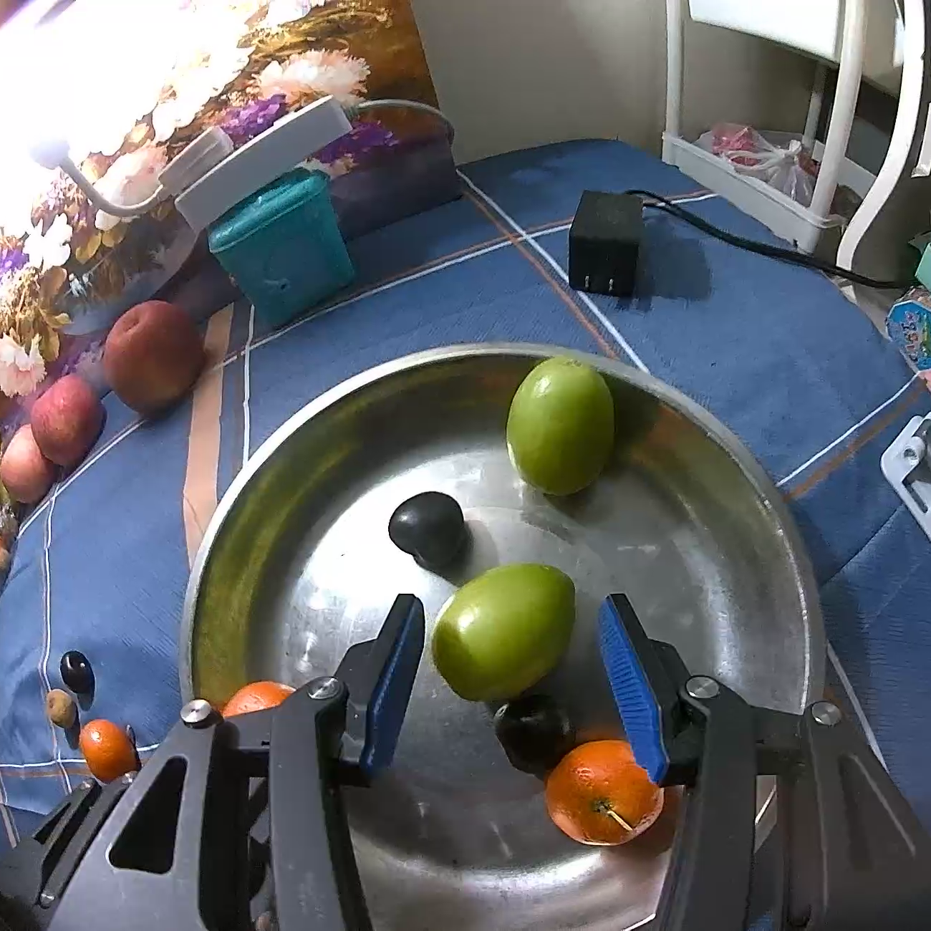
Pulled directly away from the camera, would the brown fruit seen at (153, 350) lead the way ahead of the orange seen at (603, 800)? Yes
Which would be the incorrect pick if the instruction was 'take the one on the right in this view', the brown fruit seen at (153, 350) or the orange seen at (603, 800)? The brown fruit
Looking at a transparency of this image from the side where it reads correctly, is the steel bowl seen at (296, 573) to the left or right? Left
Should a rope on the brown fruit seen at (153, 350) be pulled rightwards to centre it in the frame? Yes
